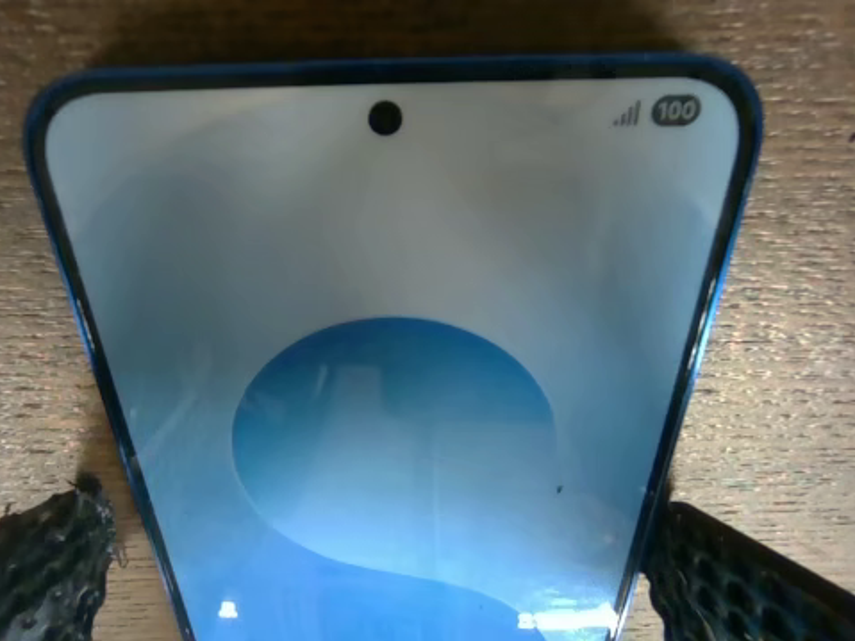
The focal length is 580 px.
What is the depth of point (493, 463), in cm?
8.0
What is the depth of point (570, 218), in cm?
6.4
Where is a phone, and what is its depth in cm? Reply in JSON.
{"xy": [393, 250], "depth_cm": 6.5}
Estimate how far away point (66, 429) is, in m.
0.09
